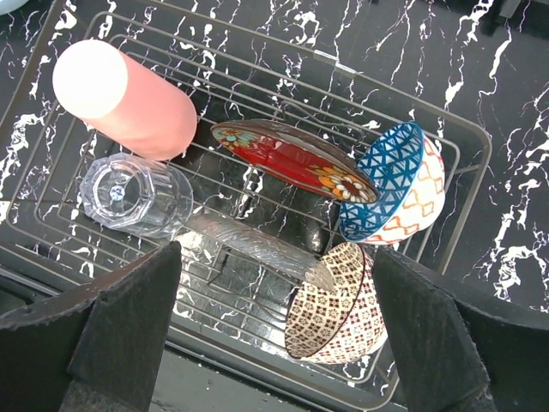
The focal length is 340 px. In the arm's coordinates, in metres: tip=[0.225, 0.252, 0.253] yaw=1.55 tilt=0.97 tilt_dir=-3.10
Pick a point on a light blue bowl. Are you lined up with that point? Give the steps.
Light blue bowl: pixel (391, 162)
Spot straight below the gripper: (296, 245)
Gap right in the image ≈ 0.089 m
Gap up in the image ≈ 0.072 m
Image right, in the arm's axes = (cos(yaw), sin(yaw)) = (cos(1.55), sin(1.55)) = (0.021, 1.000)
Image up, in the arm's axes = (-sin(yaw), cos(yaw)) = (-1.000, 0.021)
Move = gap right · image right + gap up · image up = 0.089 · (0.021, 1.000) + 0.072 · (-1.000, 0.021) = (-0.070, 0.091) m
Goal = tip + move = (0.225, 0.252) + (-0.070, 0.091) = (0.155, 0.343) m
Length of the move = √((-0.070)² + 0.091²) = 0.115 m
Lined up (within 0.02 m)? 0.115 ≥ 0.02, so no
